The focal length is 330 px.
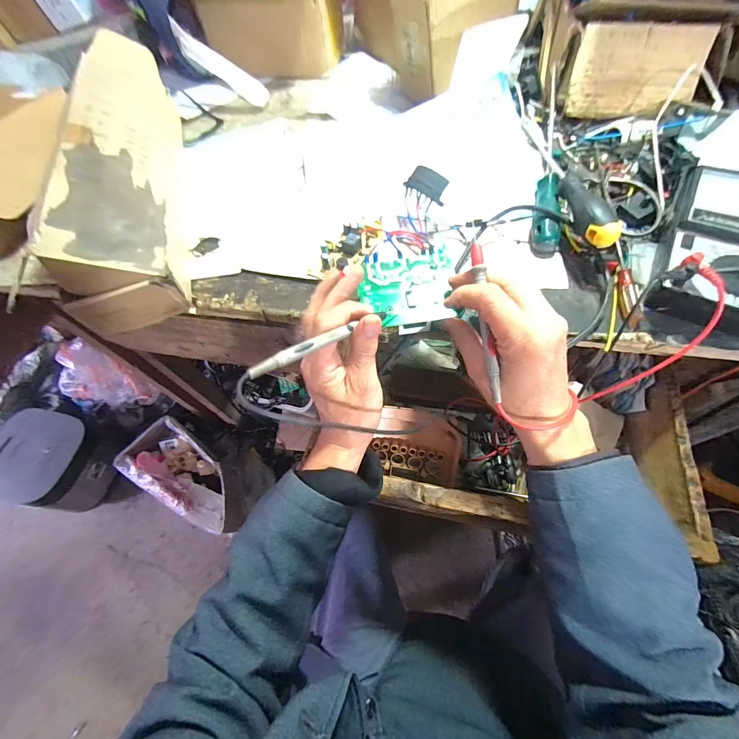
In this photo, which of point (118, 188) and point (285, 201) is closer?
point (118, 188)

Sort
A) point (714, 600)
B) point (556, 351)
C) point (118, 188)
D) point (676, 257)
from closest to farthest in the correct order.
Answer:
1. point (556, 351)
2. point (676, 257)
3. point (118, 188)
4. point (714, 600)

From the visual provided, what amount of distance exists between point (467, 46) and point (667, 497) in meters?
0.562

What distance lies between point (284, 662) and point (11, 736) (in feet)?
3.590

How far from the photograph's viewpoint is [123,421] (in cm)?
109.1

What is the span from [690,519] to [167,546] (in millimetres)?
1219

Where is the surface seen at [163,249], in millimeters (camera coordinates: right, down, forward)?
(-212, -123, 344)

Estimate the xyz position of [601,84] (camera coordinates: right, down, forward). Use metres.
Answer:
(0.286, -0.350, 0.410)

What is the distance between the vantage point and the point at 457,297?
267 millimetres

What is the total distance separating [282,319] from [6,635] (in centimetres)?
136.6

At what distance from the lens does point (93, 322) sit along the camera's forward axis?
0.340 meters

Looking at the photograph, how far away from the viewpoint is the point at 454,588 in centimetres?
92.1

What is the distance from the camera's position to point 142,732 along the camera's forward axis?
236 millimetres

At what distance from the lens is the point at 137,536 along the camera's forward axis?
3.502 ft

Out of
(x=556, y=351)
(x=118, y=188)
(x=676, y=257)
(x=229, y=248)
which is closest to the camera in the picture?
(x=556, y=351)

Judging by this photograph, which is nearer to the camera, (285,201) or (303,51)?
(285,201)

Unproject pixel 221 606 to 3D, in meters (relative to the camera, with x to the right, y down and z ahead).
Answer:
(-0.125, 0.200, 0.282)

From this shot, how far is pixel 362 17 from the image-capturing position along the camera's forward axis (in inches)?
22.41

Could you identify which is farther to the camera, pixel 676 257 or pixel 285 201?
pixel 285 201

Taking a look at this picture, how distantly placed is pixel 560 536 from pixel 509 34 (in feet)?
1.772

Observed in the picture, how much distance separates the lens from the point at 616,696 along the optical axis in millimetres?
247

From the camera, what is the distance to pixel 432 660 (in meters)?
0.453

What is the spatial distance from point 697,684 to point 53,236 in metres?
0.600
